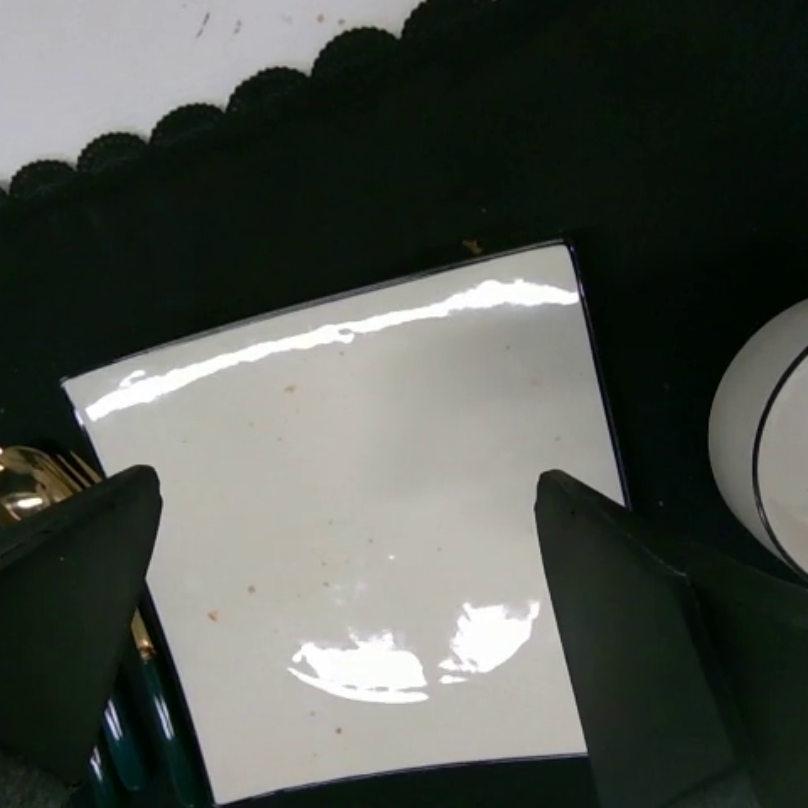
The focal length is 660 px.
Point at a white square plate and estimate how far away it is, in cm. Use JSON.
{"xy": [349, 450], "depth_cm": 27.8}
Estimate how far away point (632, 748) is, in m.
0.093
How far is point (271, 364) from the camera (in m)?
0.272
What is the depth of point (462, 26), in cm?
24.8
